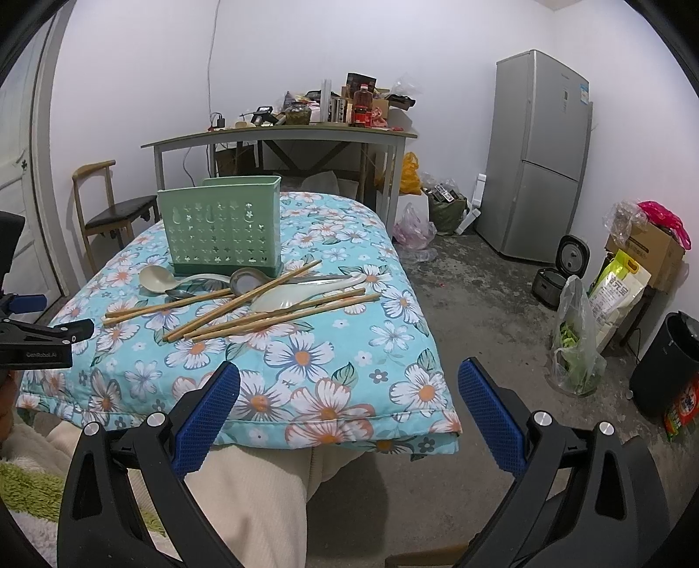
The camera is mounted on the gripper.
> Of pixel (313,383) and pixel (240,129), which sits deeper in the scene?
Pixel (240,129).
> How far does the camera sit from pixel (264,345)? Measure in cm.
26.8 centimeters.
> the depth at pixel (513,247)? Measure in cm.
171.5 centimeters.
> For pixel (161,176) and pixel (441,217), which is farther from the camera?
Pixel (441,217).
